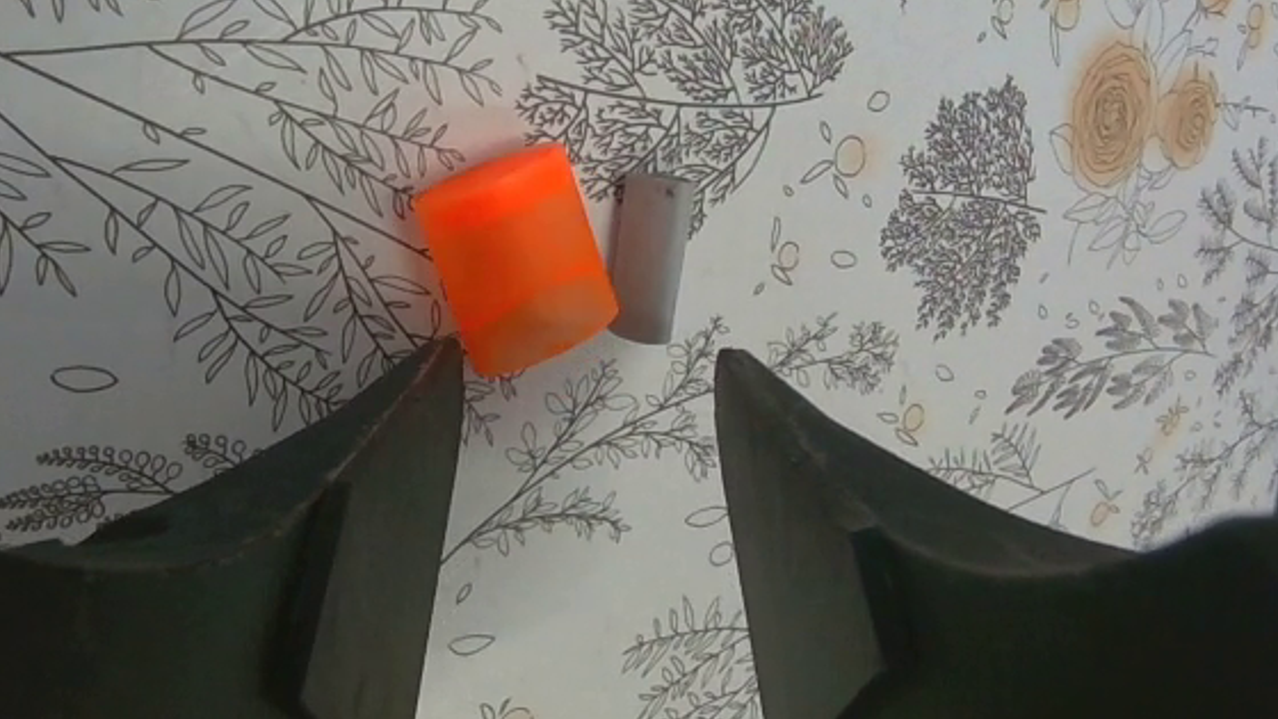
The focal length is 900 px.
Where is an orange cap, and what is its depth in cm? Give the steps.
Pixel: (507, 231)
Endpoints: (485, 166), (552, 355)
Size in pixels = sqrt((552 - 485)^2 + (355 - 166)^2) = 201 px
Real size: about 3.3 cm
Depth = focal length * real size / size in pixels = 900 * 3.3 / 201 = 14.8 cm
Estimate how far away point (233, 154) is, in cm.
12.9
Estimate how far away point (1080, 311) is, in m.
0.250
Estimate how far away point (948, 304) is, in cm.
21.9
